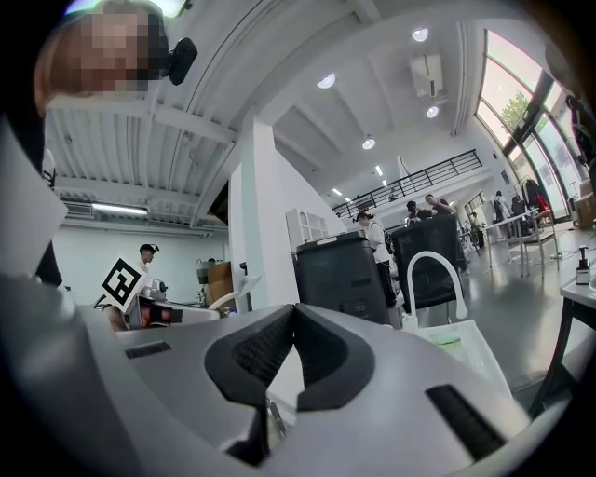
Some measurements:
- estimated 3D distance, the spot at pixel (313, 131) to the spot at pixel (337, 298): 5624 mm
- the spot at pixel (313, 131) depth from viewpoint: 4497 mm
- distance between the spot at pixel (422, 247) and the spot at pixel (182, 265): 4546 mm
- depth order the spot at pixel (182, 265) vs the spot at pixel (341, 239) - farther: the spot at pixel (182, 265)
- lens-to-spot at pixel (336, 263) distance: 876 mm
